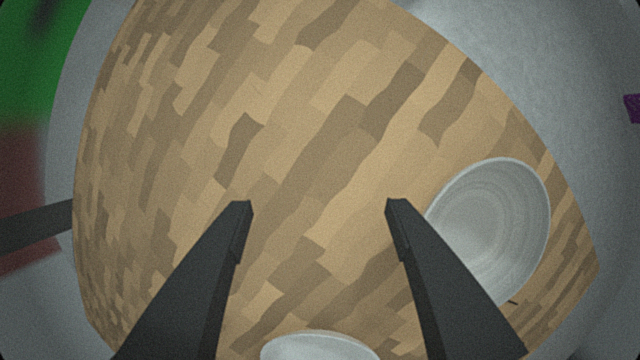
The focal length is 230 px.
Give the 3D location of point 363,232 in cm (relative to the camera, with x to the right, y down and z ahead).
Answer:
(4.8, 5.7, 24.0)

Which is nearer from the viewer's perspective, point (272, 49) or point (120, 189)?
point (272, 49)

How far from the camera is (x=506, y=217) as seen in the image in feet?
0.667

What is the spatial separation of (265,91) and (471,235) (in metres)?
0.288

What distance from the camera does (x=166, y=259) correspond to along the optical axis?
0.970 ft

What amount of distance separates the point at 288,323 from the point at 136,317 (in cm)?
45.1

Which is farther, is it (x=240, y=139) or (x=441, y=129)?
(x=240, y=139)

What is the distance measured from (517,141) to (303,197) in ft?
0.878

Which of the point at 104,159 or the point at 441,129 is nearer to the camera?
the point at 441,129

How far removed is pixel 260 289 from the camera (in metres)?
0.273

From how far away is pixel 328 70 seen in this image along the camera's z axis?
0.717 ft

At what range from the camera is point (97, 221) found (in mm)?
327

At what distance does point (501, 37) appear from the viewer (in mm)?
884

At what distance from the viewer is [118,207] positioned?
302mm

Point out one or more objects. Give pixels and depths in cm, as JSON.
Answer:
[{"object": "bowl", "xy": [494, 222], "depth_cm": 21.1}]

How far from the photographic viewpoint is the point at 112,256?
0.333m

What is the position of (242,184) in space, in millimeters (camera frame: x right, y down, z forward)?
(-90, 5, 252)

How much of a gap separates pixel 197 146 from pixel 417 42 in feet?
0.942
